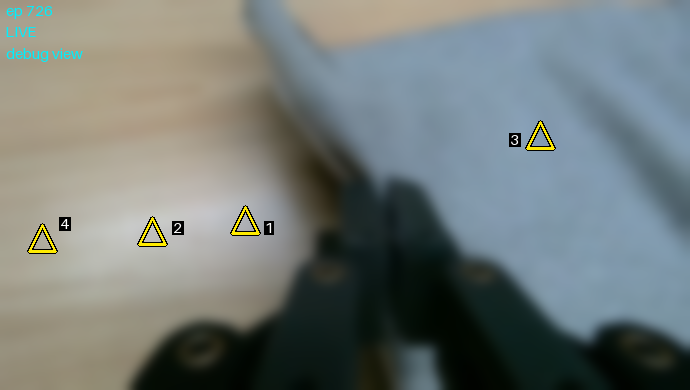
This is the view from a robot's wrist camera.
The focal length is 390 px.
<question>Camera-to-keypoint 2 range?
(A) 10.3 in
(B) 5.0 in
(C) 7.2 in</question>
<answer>B</answer>
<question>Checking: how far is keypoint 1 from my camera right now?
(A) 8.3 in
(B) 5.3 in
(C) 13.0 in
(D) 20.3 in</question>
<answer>B</answer>
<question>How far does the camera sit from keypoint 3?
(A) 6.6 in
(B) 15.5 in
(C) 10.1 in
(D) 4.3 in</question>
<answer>A</answer>
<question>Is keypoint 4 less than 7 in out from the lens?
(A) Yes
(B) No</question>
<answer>A</answer>
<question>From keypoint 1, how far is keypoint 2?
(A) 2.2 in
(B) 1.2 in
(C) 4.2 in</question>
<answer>B</answer>
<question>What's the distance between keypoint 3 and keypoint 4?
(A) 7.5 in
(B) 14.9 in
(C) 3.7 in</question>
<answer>A</answer>
